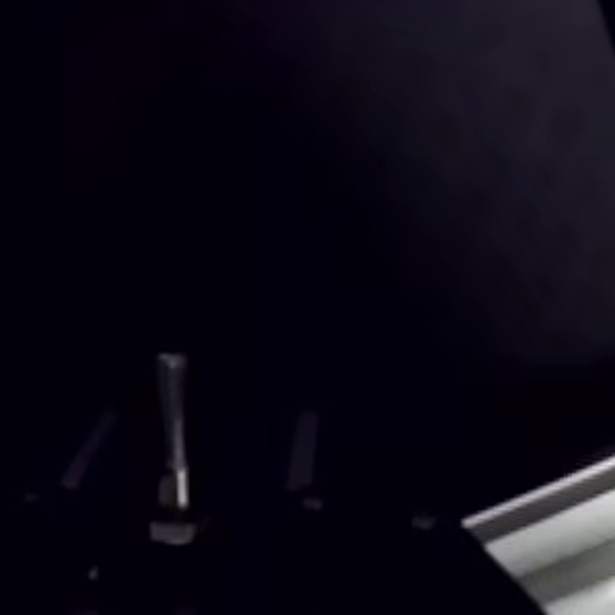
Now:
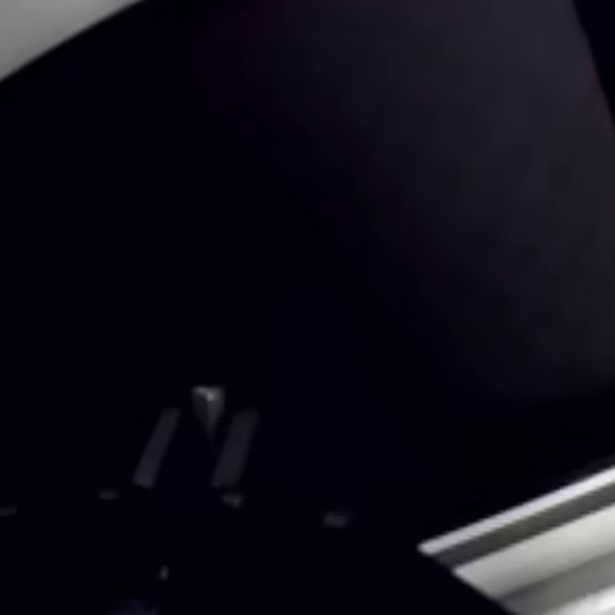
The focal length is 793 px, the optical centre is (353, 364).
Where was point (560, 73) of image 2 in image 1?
[561, 11]
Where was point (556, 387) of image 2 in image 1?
[561, 362]
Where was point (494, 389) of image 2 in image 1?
[492, 366]
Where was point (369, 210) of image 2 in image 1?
[346, 171]
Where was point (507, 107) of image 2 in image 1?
[501, 51]
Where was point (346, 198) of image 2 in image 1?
[320, 157]
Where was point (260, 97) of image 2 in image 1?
[218, 47]
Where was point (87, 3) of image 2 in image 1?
out of view
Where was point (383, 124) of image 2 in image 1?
[360, 72]
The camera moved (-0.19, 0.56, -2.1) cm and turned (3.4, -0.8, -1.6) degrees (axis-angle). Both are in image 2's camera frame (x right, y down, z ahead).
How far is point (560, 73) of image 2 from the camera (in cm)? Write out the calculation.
Match in image 1: (561, 11)
Lens distortion: too large to triangulate
Estimated depth ≈ 16.7 cm
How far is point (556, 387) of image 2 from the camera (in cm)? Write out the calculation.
Match in image 1: (561, 362)
Lens distortion: small
Corrected for the turn = (561, 362) rotated by (-3.4, 0.8, 1.6) degrees = (573, 415)
Disparity in y = 415 − 387 = 28 px
Pixels from centre = 415 − 364 = 51 px
Depth = (focal length × move down − pixels from centre × move ahead) ÷ disparity = (793 × 0.56 − 51 × (-2.1)) ÷ 28 = (444.08 − (-107.1)) ÷ 28 = 551.18 ÷ 28 = 19.7 cm
